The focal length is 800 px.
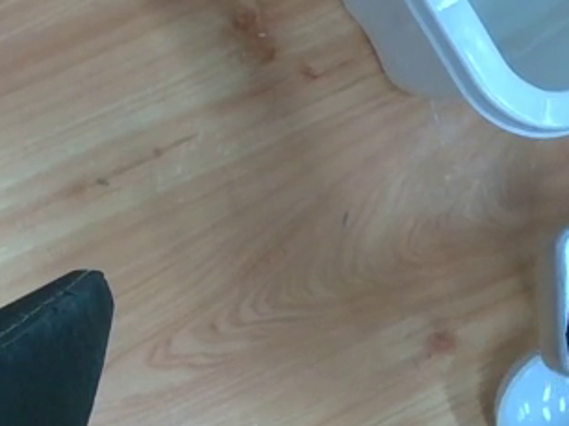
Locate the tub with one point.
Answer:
(410, 41)

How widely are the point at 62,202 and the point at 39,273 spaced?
0.03m

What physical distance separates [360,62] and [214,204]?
94 mm

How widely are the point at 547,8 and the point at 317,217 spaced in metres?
0.15

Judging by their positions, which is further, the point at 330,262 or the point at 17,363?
the point at 330,262

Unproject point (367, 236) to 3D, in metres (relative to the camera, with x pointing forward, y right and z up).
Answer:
(0.372, 0.040, -0.011)

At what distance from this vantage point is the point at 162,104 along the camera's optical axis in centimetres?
35.5

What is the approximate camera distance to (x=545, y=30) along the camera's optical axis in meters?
0.36

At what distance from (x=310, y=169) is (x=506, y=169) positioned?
0.317ft

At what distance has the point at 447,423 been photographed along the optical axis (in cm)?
38.1

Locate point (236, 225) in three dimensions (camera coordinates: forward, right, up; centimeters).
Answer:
(36.2, -2.1, -0.5)

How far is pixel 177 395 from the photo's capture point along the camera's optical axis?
0.36 m

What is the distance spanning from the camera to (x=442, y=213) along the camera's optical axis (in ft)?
1.24

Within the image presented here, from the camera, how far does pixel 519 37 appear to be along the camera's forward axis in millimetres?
373

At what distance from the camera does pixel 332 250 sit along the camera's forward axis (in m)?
0.37

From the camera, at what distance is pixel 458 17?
223 mm

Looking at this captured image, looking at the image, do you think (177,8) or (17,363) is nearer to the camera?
(17,363)
